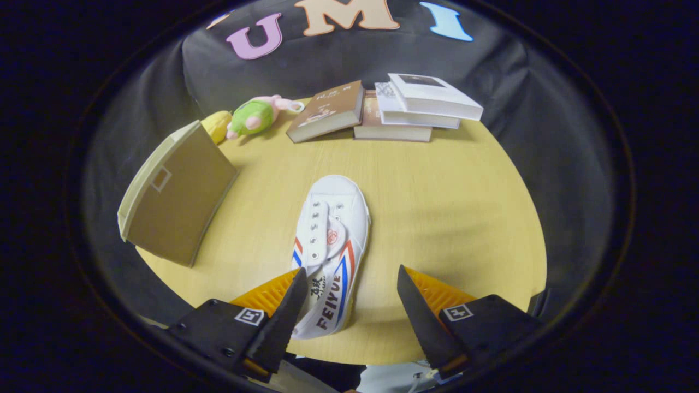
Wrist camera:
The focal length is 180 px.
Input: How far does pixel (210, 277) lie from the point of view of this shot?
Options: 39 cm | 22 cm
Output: 22 cm
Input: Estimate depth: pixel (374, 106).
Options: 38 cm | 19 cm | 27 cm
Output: 38 cm
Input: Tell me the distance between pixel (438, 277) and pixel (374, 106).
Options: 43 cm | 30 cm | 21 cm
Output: 43 cm
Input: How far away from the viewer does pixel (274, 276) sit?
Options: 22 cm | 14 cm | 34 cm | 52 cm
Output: 22 cm
